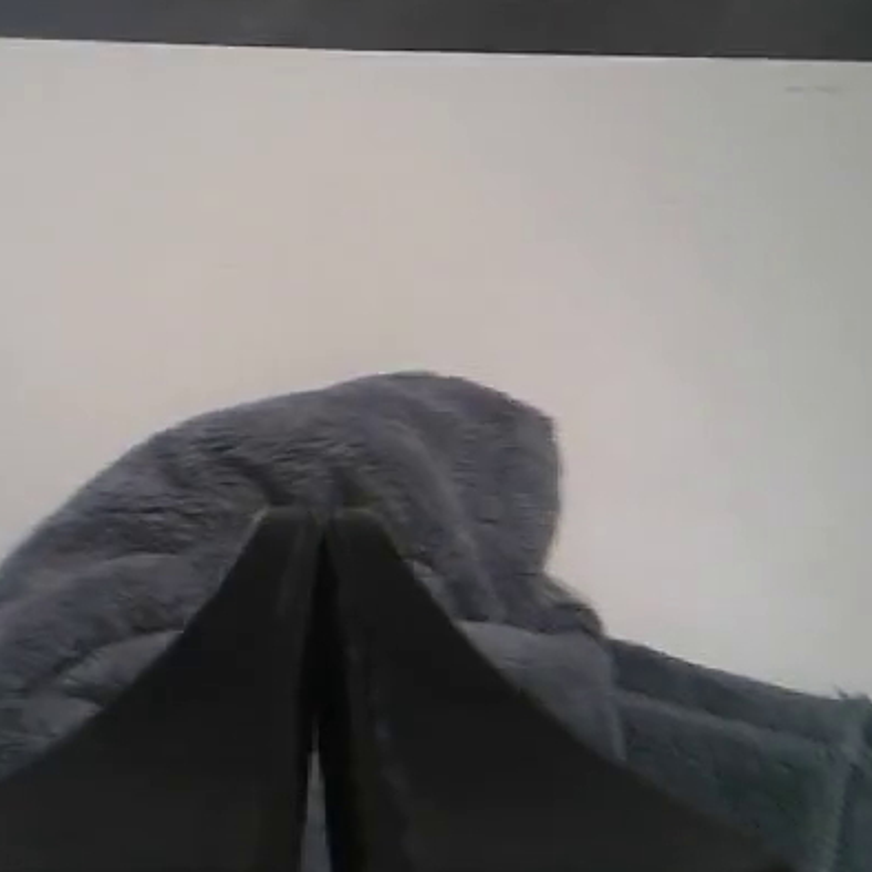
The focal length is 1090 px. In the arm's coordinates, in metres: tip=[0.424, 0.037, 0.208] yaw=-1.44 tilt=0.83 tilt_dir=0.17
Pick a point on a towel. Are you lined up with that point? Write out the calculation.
Towel: pixel (375, 452)
Going straight down, the gripper lands at: (327, 803)
Gap right in the picture ~ 0.013 m
Gap up in the picture ~ 0.078 m
Picture right, in the arm's axes = (cos(yaw), sin(yaw)) = (cos(-1.44), sin(-1.44)) = (0.130, -0.991)
Picture up, in the arm's axes = (-sin(yaw), cos(yaw)) = (0.991, 0.130)
Move = gap right * picture right + gap up * picture up = 0.013 * (0.130, -0.991) + 0.078 * (0.991, 0.130) = (0.079, -0.003) m
Goal = tip + move = (0.424, 0.037) + (0.079, -0.003) = (0.503, 0.034) m
Length of the move = sqrt(0.079**2 + (-0.003)**2) = 0.079 m
Lined up (within 0.02 m)? 0.079 >= 0.02, so no
